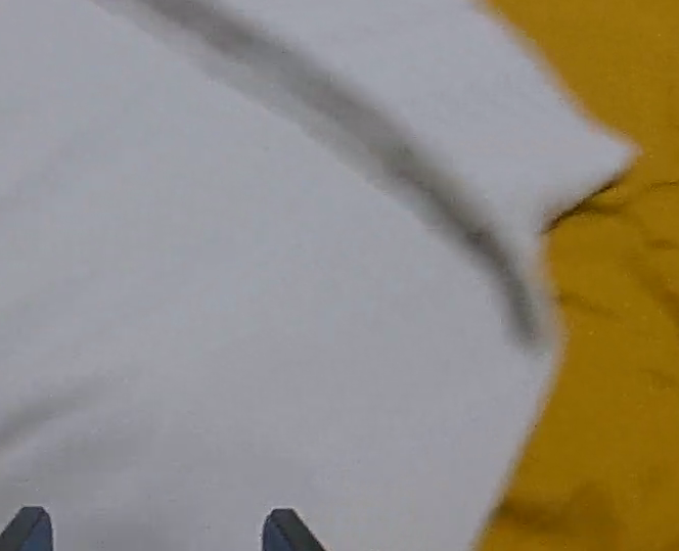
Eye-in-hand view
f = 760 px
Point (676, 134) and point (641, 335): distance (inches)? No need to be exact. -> Roughly 11 inches
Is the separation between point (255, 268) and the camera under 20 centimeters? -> No
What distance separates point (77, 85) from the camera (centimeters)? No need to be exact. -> Roughly 33 centimeters
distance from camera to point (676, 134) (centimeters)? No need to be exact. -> Roughly 62 centimeters
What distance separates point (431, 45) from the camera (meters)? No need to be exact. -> Roughly 0.52 meters
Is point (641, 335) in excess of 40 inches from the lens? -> No
